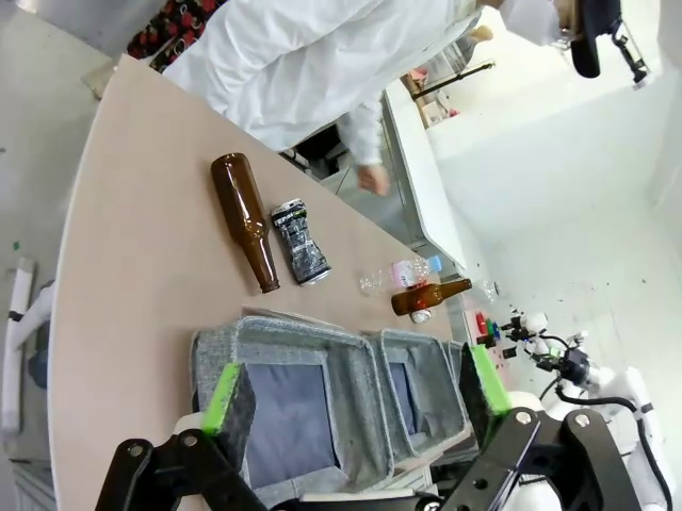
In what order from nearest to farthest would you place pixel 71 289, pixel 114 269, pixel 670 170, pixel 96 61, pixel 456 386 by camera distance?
pixel 71 289
pixel 114 269
pixel 456 386
pixel 96 61
pixel 670 170

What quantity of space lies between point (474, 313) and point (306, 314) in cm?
190.9

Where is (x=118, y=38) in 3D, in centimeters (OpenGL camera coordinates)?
(-97.6, 97.6, -129.8)

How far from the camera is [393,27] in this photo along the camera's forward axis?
59.1 centimetres

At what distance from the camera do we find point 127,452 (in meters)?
0.086

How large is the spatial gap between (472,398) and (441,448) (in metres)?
0.594

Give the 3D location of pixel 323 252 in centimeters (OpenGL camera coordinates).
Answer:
(-3.3, 1.6, -71.7)

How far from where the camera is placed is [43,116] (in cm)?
100.9

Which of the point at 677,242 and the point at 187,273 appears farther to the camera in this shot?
the point at 677,242

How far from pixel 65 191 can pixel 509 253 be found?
3.340 m

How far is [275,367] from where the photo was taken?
0.494 m

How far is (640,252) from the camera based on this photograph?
8.313ft

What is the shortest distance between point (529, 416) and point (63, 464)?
0.342 metres

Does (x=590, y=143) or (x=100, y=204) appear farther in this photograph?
(x=590, y=143)

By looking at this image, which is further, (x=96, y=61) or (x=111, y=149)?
(x=96, y=61)

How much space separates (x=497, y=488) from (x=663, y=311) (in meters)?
3.351

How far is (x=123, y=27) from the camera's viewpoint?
125.2 centimetres

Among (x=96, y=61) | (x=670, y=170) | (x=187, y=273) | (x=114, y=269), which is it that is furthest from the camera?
(x=670, y=170)

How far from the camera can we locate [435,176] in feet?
7.147

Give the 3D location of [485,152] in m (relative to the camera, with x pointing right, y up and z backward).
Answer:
(0.957, 0.722, -2.385)

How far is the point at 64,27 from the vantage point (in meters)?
1.145

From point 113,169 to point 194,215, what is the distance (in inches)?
4.85

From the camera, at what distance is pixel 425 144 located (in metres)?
2.268
